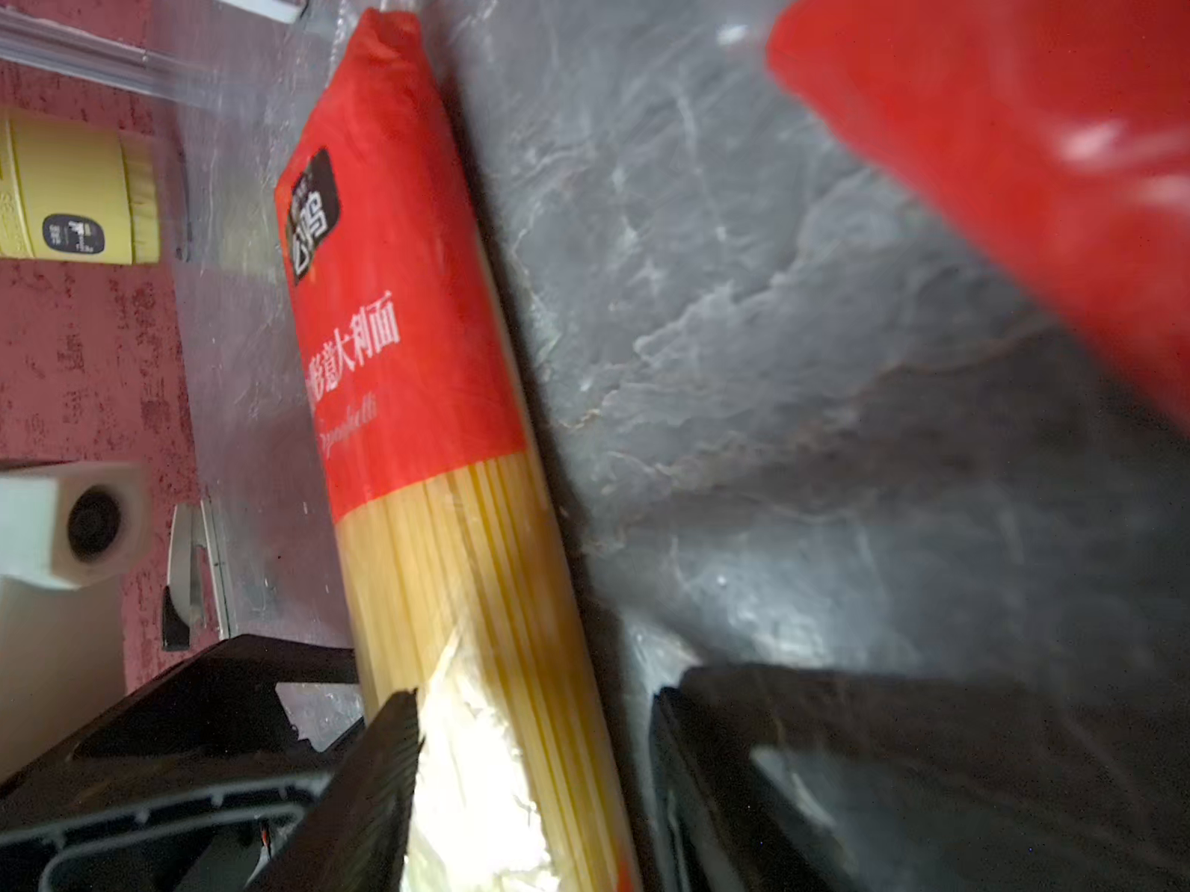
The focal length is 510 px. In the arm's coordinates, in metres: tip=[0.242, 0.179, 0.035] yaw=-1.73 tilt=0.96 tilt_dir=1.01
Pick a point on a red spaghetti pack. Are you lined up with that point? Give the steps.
Red spaghetti pack: pixel (409, 350)
Spot straight below the gripper: (549, 708)
Gap right in the picture ≈ -0.036 m
Gap up in the picture ≈ 0.065 m
Picture right, in the arm's axes = (cos(yaw), sin(yaw)) = (cos(-1.73), sin(-1.73)) = (-0.159, -0.987)
Picture up, in the arm's axes = (-sin(yaw), cos(yaw)) = (0.987, -0.159)
Move = gap right × picture right + gap up × picture up = -0.036 × (-0.159, -0.987) + 0.065 × (0.987, -0.159) = (0.070, 0.025) m
New position = tip + move = (0.242, 0.179) + (0.070, 0.025) = (0.312, 0.204) m
Length of the move = √(0.070² + 0.025²) = 0.074 m
Lined up (within 0.02 m)? 0.074 ≥ 0.02, so no
